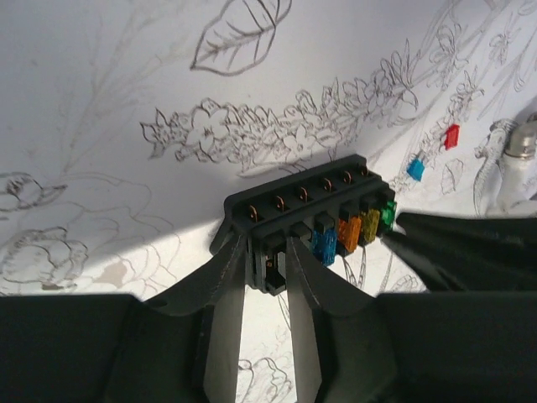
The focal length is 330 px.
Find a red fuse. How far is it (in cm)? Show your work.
Pixel: (451, 133)
Endpoints: (450, 147), (453, 124)
Apparent span = √((453 - 450)² + (147 - 124)²) = 23 px
Real span ≈ 1.9 cm
Depth = focal length × real span / apparent span = 330 × 1.9 / 23 = 27.3 cm
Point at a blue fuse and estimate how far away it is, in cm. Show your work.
Pixel: (416, 167)
Endpoints: (412, 177), (424, 153)
Apparent span = √((424 - 412)² + (177 - 153)²) = 27 px
Real span ≈ 2.2 cm
Depth = focal length × real span / apparent span = 330 × 2.2 / 27 = 26.9 cm
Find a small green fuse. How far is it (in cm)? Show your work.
Pixel: (388, 211)
Endpoints: (386, 226), (389, 201)
Apparent span = √((389 - 386)² + (226 - 201)²) = 25 px
Real span ≈ 1.4 cm
Depth = focal length × real span / apparent span = 330 × 1.4 / 25 = 18.5 cm
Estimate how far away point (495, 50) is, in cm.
25.4
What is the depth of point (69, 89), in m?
0.103
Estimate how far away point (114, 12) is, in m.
0.102
